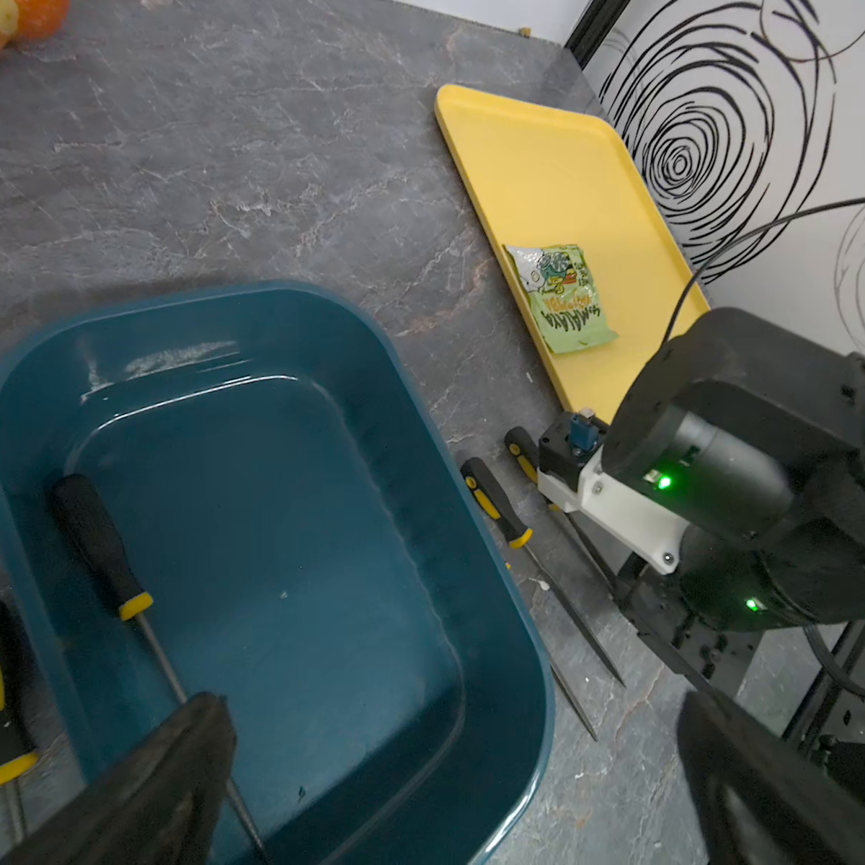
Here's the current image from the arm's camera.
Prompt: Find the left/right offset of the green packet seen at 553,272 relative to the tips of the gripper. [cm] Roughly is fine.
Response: Right 9 cm

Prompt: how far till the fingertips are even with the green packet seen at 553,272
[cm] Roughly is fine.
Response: Approx. 39 cm

